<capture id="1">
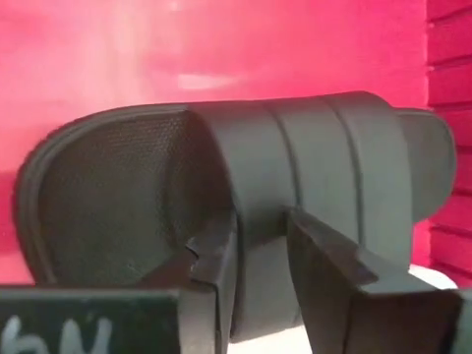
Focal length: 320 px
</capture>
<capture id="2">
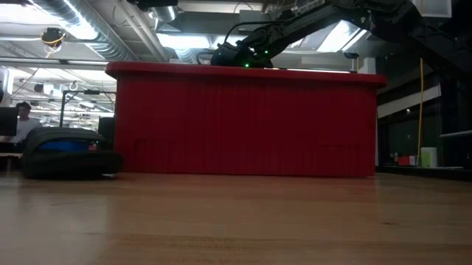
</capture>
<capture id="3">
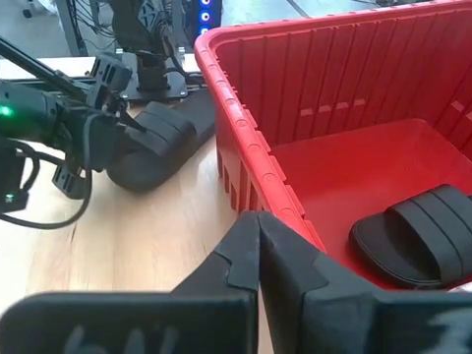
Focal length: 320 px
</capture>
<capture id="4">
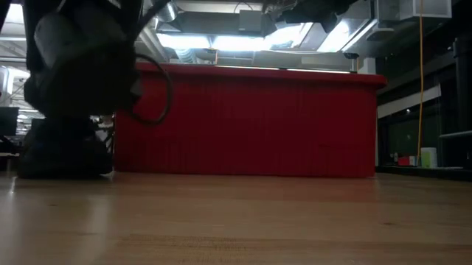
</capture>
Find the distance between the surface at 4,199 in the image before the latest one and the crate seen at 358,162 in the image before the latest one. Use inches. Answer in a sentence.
The straight-line distance between the surface at 4,199 in the image before the latest one and the crate seen at 358,162 in the image before the latest one is 19.1 in.
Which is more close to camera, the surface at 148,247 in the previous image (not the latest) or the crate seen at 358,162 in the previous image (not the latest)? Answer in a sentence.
Between the surface at 148,247 in the previous image (not the latest) and the crate seen at 358,162 in the previous image (not the latest), the lens is nearest to the surface at 148,247 in the previous image (not the latest).
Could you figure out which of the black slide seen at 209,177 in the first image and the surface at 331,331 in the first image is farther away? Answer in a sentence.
Depth comparison of the black slide seen at 209,177 in the first image and the surface at 331,331 in the first image: the farther is the black slide seen at 209,177 in the first image.
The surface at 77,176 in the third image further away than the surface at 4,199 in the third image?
Yes
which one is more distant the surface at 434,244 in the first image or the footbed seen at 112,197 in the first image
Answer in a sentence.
Between the footbed seen at 112,197 in the first image and the surface at 434,244 in the first image, the one that lies farther from the camera is the surface at 434,244 in the first image.
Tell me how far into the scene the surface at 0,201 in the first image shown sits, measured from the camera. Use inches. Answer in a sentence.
The camera is separated from the surface at 0,201 in the first image shown by 5.4 in.
